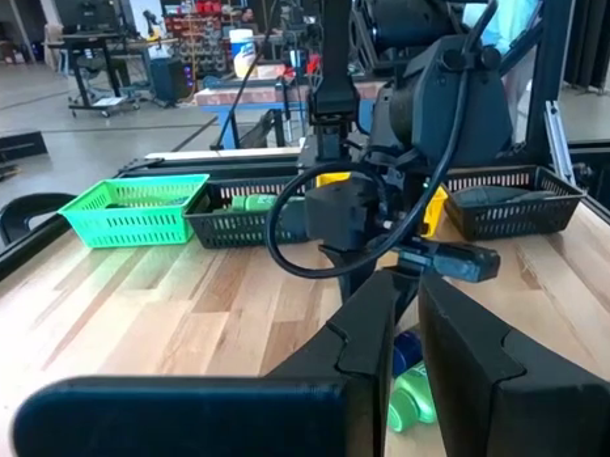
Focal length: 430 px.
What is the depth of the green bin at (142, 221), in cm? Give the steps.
Real size ≈ 14.5 cm
Edges: (63, 215), (186, 209)
Apparent size = √((186 − 63)² + (215 − 209)²) = 123 px
Distance from the camera = focal length × real size ÷ apparent size = 430 × 14.5 ÷ 123 = 50.7 cm
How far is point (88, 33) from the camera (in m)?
4.327
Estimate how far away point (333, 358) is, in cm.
6.4
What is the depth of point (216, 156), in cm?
83.8
